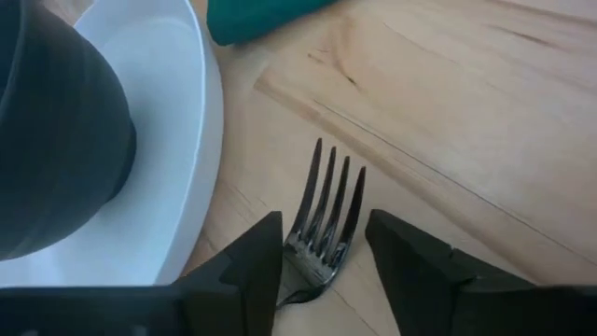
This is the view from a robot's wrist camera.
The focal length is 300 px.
what is distance of the spot at x=298, y=160 to the camera
[meters] Format: JSON
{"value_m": 0.126}
Need depth of the spot at x=199, y=249 from the camera. [meters] Format: JSON
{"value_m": 0.144}
what depth is the spot at x=222, y=285 at
[meters] Format: JSON
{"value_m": 0.057}
Length of the straight line joining the spot at x=199, y=249 and the spot at x=16, y=185 in meters? Format: JSON
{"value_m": 0.076}
camera to the spot at x=16, y=185 distance pls
[meters] Format: JSON
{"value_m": 0.118}
